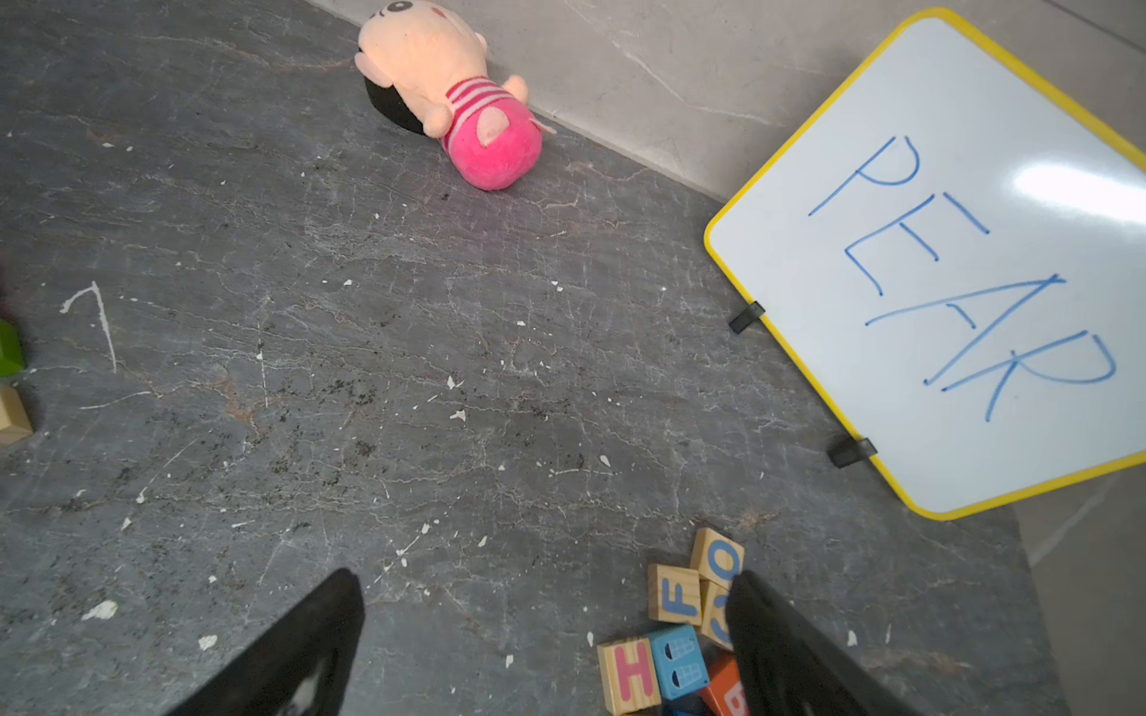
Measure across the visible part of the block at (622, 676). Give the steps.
Real span ≈ 3.2 cm
Edges: (601, 681), (654, 671)
Span in pixels = sqrt((654 - 601)^2 + (681 - 671)^2) = 54 px
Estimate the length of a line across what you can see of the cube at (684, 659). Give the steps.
Real span ≈ 3.0 cm
Edges: (655, 668), (702, 655)
Span in pixels = sqrt((702 - 655)^2 + (668 - 655)^2) = 49 px
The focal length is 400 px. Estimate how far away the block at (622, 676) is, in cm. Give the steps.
Depth = focal length * real span / span in pixels = 400 * 3.2 / 54 = 23.7 cm
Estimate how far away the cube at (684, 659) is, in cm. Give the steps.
Depth = focal length * real span / span in pixels = 400 * 3.0 / 49 = 24.5 cm
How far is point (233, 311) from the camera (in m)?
0.281
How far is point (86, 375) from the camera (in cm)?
24.4
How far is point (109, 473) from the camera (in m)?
0.225
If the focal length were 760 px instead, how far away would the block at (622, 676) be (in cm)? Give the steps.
Depth = focal length * real span / span in pixels = 760 * 3.2 / 54 = 45.0 cm
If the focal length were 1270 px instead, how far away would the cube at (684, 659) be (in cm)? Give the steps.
Depth = focal length * real span / span in pixels = 1270 * 3.0 / 49 = 77.8 cm
